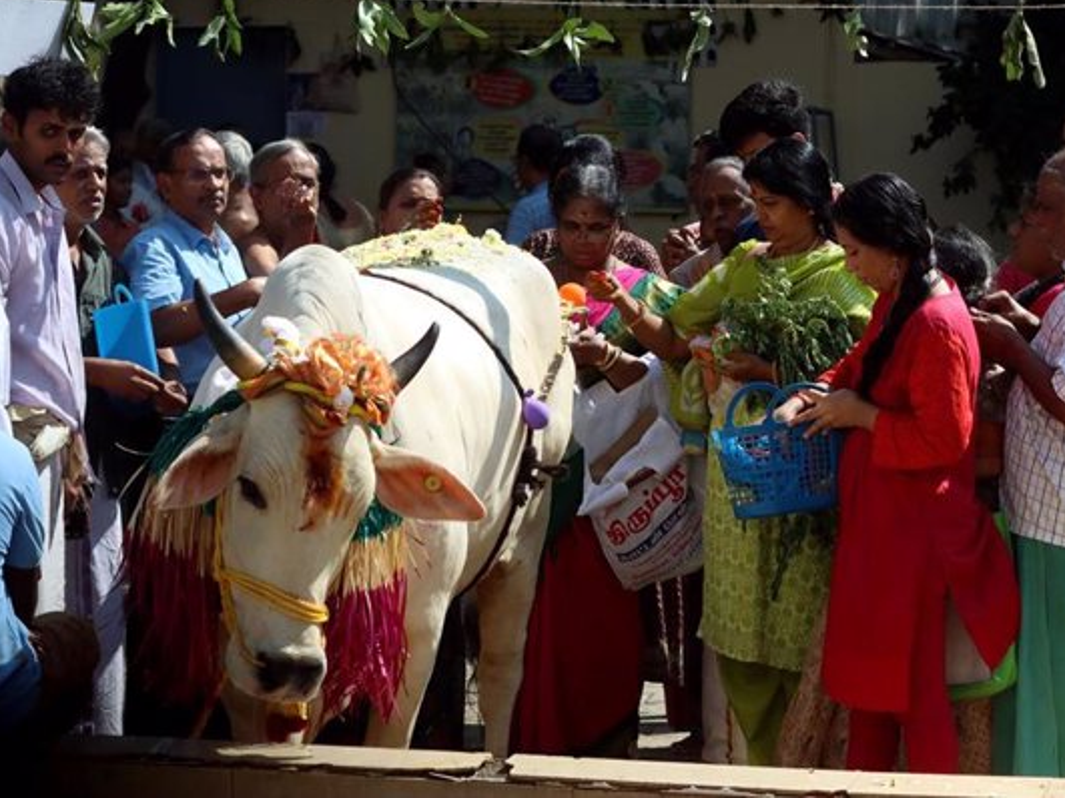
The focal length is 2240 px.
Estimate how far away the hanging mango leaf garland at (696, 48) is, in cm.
815.6
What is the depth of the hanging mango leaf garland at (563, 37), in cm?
831.2
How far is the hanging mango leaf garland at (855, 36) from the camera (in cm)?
836.3
